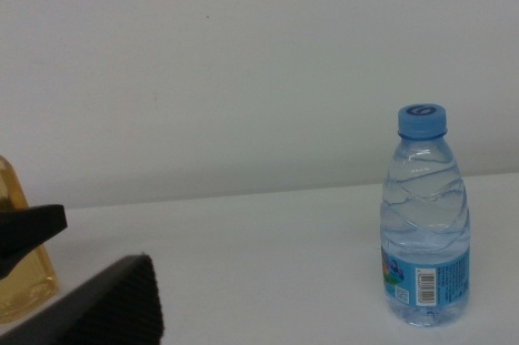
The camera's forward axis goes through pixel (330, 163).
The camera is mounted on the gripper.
I'm trying to figure out where the bottle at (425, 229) is compared to the tips of the gripper fingers. Can you give me x, y, z in m? The axes follow the camera: x right, y down, z forward.
(0.055, 0.012, 0.213)
